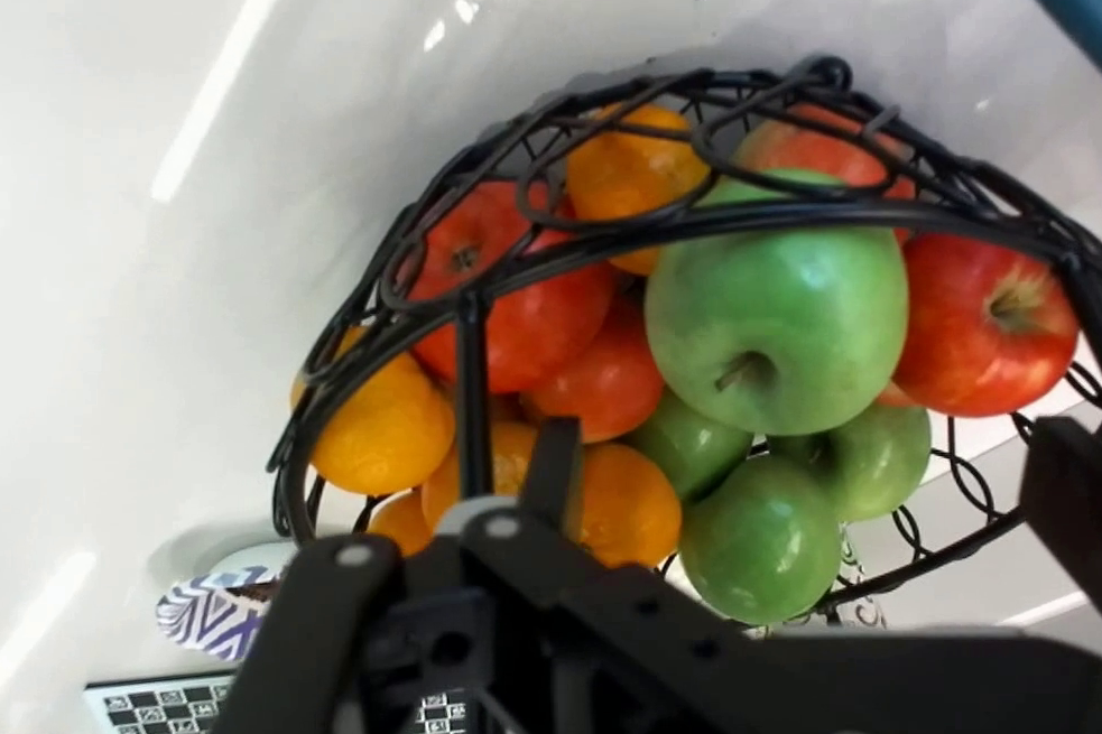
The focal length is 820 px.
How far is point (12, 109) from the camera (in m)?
0.255
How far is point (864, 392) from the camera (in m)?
0.211
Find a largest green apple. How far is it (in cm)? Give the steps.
Pixel: (778, 316)
Endpoints: (649, 342), (906, 324)
Size in the image = √((906 − 649)² + (342 − 324)²) = 258 px
Real size ≈ 6.6 cm
Distance = focal length × real size ÷ size in the image = 820 × 6.6 ÷ 258 = 21.0 cm
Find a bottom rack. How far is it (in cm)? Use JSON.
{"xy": [640, 231], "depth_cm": 18.8}
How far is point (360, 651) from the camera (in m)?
0.093
